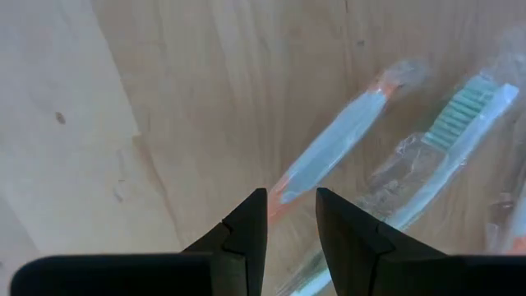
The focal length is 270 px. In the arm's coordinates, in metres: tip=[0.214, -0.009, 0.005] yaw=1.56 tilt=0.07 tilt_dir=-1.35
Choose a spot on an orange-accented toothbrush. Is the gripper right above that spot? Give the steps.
Orange-accented toothbrush: at (334, 148)
Where the gripper would land: (289, 178)
Error right in the picture ≈ 0.019 m
Error up in the picture ≈ 0.015 m
Picture right, in the arm's axes = (cos(yaw), sin(yaw)) = (cos(1.56), sin(1.56)) = (0.011, 1.000)
Picture up, in the arm's axes = (-sin(yaw), cos(yaw)) = (-1.000, 0.011)
Move = error right * picture right + error up * picture up = 0.019 * (0.011, 1.000) + 0.015 * (-1.000, 0.011) = (-0.015, 0.019) m
New position = tip + move = (0.214, -0.009) + (-0.015, 0.019) = (0.199, 0.010) m
Distance to move = sqrt((-0.015)^2 + 0.019^2) = 0.024 m
Lined up (within 0.02 m)? 0.024 >= 0.02, so no
